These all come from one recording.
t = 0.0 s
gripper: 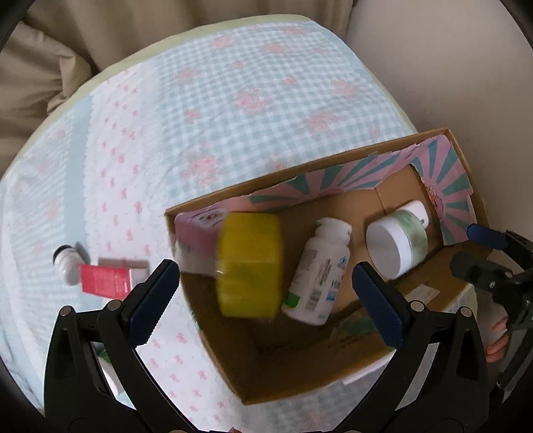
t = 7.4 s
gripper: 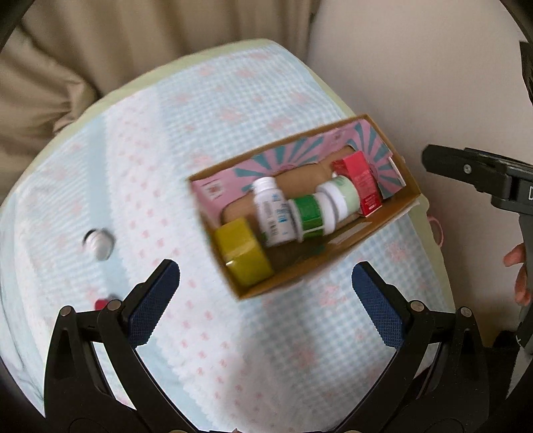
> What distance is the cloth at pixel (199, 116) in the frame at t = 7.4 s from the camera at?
17.7 inches
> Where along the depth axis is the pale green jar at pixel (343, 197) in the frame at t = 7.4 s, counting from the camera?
12.2 inches
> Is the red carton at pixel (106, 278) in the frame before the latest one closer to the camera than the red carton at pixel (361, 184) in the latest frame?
yes
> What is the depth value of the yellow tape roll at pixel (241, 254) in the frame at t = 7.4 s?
9.6 inches
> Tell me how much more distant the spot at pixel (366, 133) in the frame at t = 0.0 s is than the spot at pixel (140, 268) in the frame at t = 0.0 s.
1.6 inches
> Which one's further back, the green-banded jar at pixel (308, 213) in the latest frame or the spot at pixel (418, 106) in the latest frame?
the spot at pixel (418, 106) in the latest frame
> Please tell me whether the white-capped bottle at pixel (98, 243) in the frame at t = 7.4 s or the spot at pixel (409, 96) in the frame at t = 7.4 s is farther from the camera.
the spot at pixel (409, 96) in the frame at t = 7.4 s
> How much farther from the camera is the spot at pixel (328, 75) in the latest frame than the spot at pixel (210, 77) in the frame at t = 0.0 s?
12.1 inches
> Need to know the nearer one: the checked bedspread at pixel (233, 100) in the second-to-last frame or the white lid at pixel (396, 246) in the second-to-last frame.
the white lid
